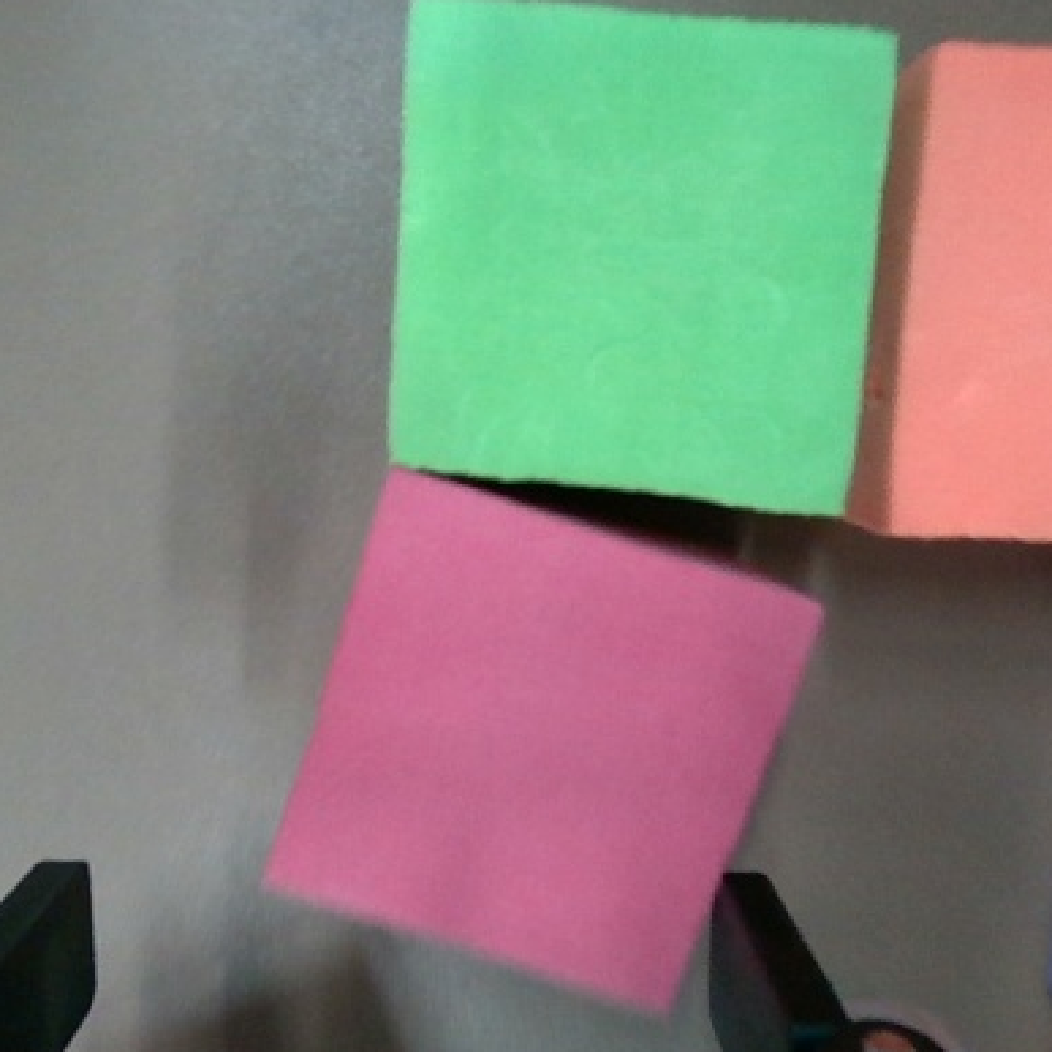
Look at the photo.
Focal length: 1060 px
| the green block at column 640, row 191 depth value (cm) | 13 |
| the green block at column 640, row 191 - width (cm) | 6 |
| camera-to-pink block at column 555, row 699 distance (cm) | 14 |
